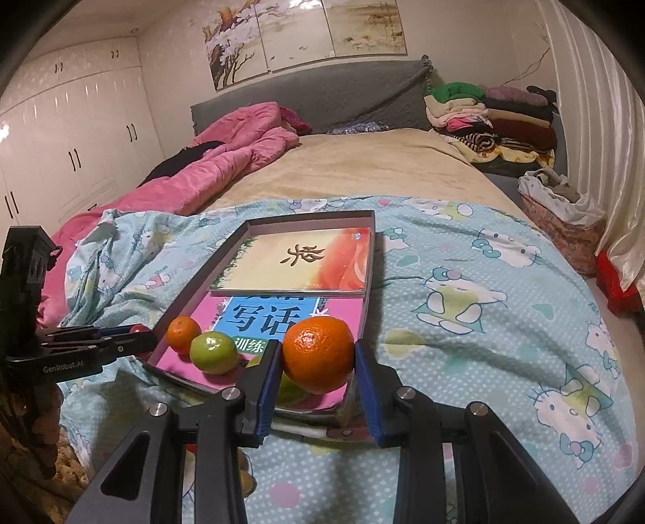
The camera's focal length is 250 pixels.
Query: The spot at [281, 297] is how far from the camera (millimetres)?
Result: The range from the camera to the spot at [281, 297] is 281mm.
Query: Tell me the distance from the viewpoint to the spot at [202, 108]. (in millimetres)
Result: The distance from the camera to the spot at [202, 108] is 1727mm.
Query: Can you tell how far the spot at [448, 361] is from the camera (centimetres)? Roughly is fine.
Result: The depth of the spot at [448, 361] is 19cm.
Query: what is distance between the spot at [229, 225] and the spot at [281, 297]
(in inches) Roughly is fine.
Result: A straight line from the spot at [229, 225] to the spot at [281, 297] would be 11in long.
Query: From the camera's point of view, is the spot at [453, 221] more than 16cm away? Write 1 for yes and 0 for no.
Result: 1
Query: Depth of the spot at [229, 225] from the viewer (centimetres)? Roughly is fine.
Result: Relative to the camera, the spot at [229, 225] sits at a depth of 47cm.
